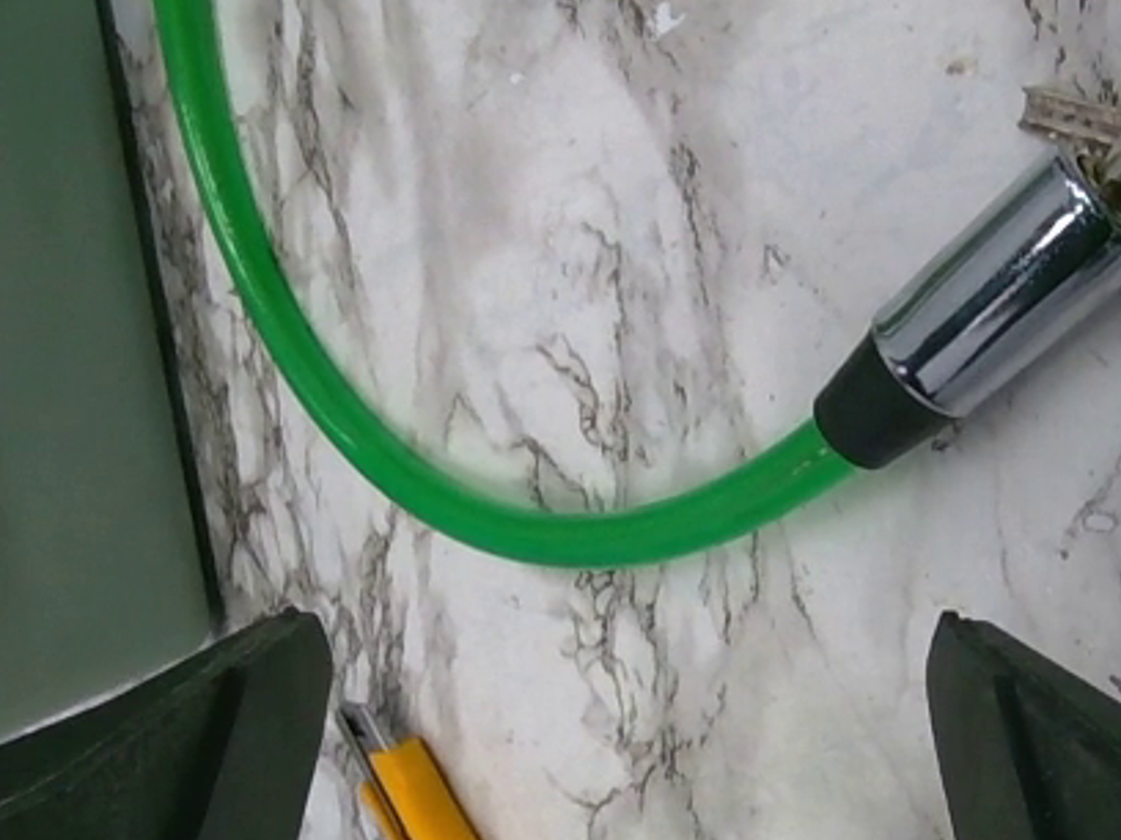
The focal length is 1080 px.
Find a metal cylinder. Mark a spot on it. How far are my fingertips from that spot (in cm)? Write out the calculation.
Where the fingertips would meet: pixel (627, 646), depth ~ 14.9 cm
Metal cylinder: pixel (1048, 251), depth ~ 14.9 cm
Ahead = object depth - fingertip depth = 14.9 - 14.9 = 0.0 cm
Right of the fingertips ~ 5.8 cm
Down from the fingertips ~ -5.5 cm
Total distance = sqrt(ahead**2 + right**2 + down**2) = sqrt(0.0**2 + 5.8**2 + (-5.5)**2) = 8.0 cm
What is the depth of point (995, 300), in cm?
15.5
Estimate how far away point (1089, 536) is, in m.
0.174
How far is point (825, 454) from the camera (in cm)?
19.3
